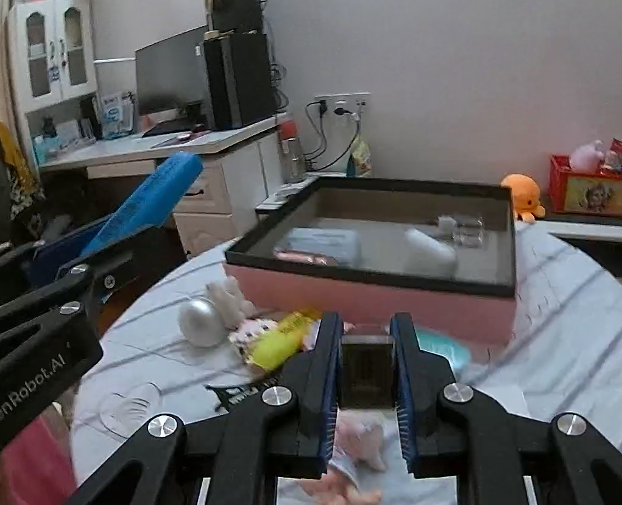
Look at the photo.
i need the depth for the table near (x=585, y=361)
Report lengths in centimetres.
Approx. 23.1 centimetres
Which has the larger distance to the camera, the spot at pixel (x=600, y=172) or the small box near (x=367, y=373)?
The spot at pixel (x=600, y=172)
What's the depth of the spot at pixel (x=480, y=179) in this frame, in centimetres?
Approx. 137.1 centimetres
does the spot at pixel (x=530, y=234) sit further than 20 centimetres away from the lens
Yes
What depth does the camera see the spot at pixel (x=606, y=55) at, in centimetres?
Approx. 91.7 centimetres
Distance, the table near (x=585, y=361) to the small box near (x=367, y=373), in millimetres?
Approx. 249 millimetres
